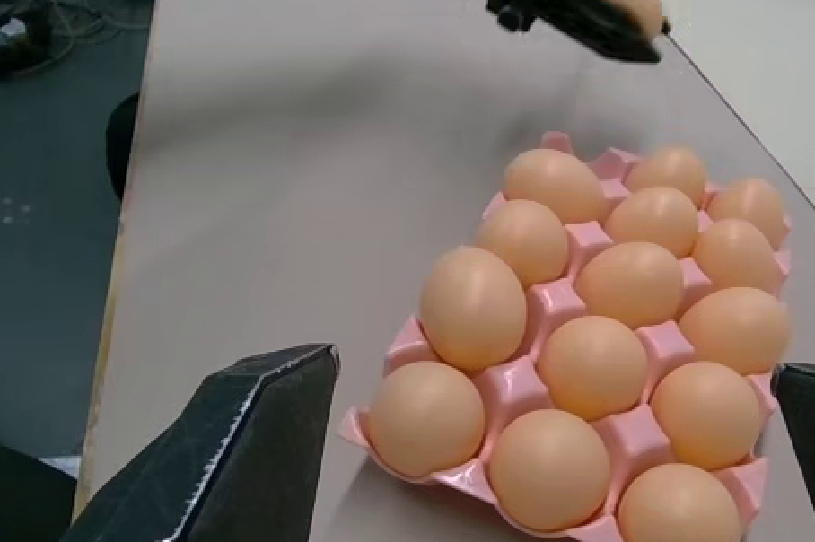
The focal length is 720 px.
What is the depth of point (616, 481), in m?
0.240
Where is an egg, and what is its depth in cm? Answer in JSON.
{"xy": [548, 467], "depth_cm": 22.0}
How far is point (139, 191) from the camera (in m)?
0.341
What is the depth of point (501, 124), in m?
0.438
